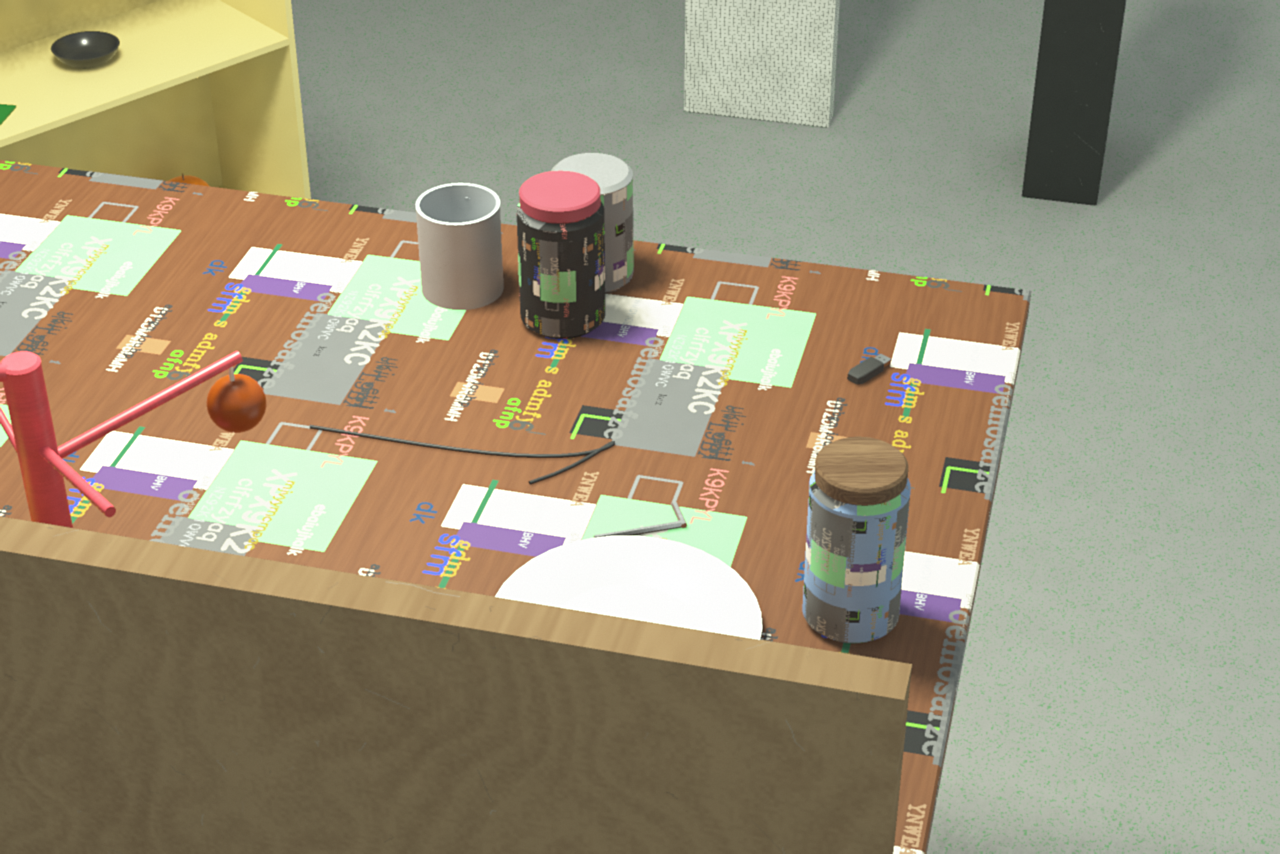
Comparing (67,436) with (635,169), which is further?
(635,169)

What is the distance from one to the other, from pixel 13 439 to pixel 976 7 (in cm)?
334.1

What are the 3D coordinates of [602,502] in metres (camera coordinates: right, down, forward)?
(-0.030, 0.060, 1.701)

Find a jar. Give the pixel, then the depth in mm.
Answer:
[561, 254], 1836 mm

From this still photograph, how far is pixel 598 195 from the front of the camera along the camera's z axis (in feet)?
6.03

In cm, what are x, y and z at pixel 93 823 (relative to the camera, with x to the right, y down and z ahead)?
(-23.8, 17.3, 93.8)

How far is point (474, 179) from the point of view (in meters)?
3.91

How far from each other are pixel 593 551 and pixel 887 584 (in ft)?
0.76

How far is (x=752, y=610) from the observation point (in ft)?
5.15

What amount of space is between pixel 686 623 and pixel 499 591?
140 millimetres

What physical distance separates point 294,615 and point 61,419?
102.2cm

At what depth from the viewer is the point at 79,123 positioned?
118.36 inches

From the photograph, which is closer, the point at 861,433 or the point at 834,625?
the point at 834,625

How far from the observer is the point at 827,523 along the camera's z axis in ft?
4.93

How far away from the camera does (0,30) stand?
285.9cm

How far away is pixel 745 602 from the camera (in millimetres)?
1577

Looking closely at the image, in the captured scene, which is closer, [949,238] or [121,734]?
[121,734]

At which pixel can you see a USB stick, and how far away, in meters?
(868, 369), 1.837 meters

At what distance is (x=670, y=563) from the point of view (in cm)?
161.9
